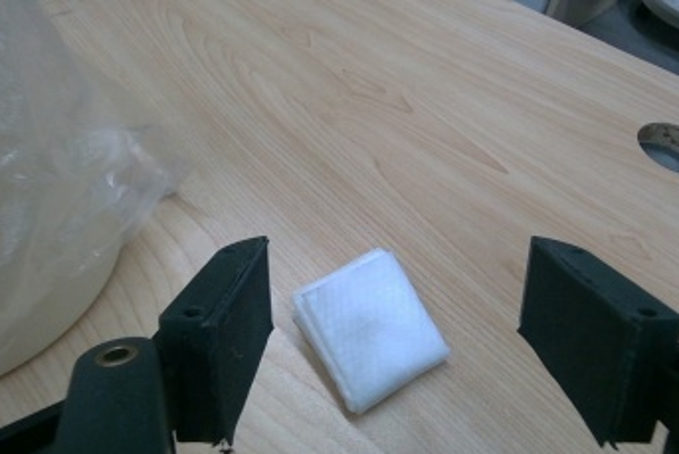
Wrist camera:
Operator: Give your best guess for how wide the white tissue at (363,322) is. Give it in centimetres. No need to be exact.
Robot: about 4cm
